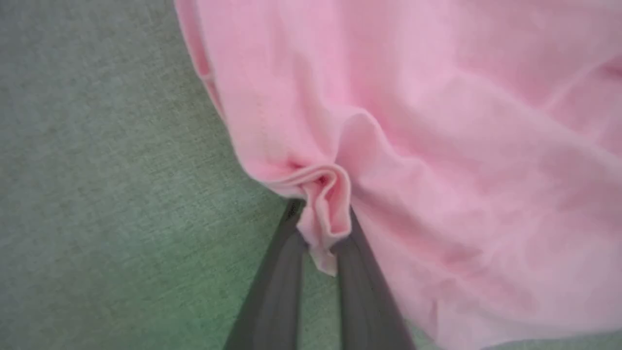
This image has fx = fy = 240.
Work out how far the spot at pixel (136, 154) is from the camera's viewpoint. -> 8.8 centimeters.
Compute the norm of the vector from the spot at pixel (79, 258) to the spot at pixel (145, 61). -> 8.0 centimeters.
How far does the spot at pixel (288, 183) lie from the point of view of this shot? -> 8.4 centimeters.
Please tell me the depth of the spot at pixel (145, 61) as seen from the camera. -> 8.5 centimeters.
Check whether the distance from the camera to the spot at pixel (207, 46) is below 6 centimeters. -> No.
